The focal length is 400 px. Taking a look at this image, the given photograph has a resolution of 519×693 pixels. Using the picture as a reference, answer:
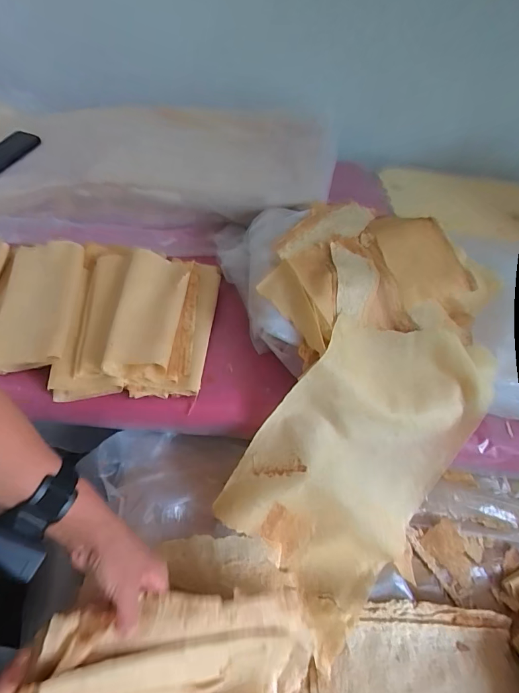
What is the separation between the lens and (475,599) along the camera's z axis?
23.25 inches

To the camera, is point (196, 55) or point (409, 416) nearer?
point (409, 416)

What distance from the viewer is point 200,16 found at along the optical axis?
0.703m

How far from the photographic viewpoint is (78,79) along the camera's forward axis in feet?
3.825

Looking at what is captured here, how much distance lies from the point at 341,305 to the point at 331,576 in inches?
15.49

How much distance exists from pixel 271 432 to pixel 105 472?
0.949 ft

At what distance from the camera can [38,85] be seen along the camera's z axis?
4.090 feet

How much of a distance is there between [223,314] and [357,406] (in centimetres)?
29.4

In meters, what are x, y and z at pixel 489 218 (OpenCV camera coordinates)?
(0.545, -0.302, 0.936)

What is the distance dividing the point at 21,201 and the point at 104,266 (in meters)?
0.277

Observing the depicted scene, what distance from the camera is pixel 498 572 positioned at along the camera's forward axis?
606 millimetres

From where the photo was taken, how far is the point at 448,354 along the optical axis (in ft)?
1.934

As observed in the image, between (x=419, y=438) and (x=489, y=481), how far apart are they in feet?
0.621

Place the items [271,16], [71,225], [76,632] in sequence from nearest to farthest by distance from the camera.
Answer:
1. [76,632]
2. [271,16]
3. [71,225]

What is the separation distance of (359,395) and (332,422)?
0.191 ft

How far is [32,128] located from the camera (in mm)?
867

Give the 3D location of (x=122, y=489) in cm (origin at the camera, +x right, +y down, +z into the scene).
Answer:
(-21.6, 22.7, 62.6)

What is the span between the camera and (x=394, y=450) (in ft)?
1.933

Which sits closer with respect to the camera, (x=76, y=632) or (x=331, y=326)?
(x=76, y=632)

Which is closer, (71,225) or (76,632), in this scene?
(76,632)

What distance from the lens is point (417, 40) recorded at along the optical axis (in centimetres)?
76.9

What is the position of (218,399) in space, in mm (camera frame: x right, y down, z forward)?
(-64, 83, 614)

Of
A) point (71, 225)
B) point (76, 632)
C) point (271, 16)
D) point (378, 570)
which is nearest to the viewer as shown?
point (76, 632)
